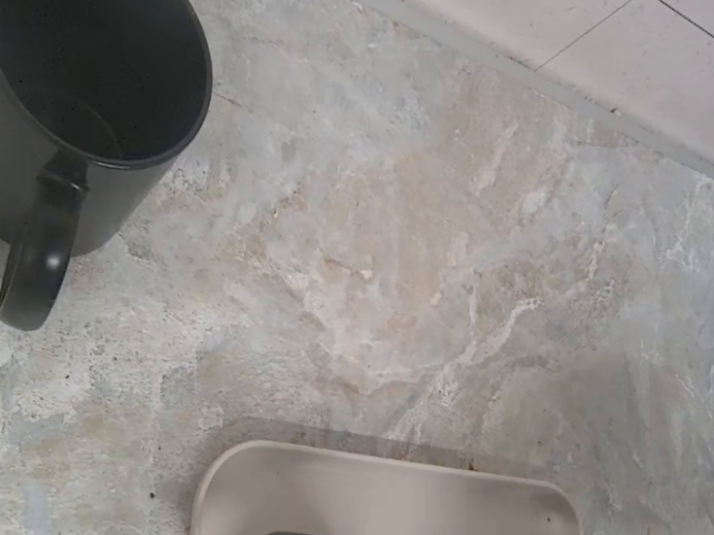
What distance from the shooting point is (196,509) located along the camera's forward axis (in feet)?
0.929

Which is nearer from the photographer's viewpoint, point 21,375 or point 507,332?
point 21,375

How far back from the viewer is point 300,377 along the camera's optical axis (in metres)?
0.347

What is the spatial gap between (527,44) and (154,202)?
0.353 m

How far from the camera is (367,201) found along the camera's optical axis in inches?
16.12

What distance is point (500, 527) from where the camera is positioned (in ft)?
1.315

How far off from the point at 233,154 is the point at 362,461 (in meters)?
0.171

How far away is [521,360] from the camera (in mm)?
457

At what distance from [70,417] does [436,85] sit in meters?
0.322

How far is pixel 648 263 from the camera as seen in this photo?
0.578m

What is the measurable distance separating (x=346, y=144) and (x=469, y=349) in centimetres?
14.3

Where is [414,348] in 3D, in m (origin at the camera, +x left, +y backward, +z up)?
(-0.031, -0.402, -0.048)

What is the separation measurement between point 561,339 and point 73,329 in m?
0.342

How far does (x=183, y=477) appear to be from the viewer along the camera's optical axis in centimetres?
29.1

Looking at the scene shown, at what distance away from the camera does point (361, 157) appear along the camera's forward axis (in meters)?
0.416

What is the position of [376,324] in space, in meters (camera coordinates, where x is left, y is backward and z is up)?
(-0.008, -0.388, -0.034)

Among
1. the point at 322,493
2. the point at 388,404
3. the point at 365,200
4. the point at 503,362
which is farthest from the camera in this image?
the point at 503,362

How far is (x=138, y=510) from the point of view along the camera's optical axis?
274 millimetres

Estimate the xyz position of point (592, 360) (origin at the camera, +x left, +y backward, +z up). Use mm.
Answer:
(-165, -502, -67)

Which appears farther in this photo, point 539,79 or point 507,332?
point 539,79

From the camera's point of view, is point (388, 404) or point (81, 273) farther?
point (388, 404)

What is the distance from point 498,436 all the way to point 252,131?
0.766 ft

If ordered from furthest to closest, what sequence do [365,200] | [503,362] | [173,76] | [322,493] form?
[503,362]
[365,200]
[322,493]
[173,76]
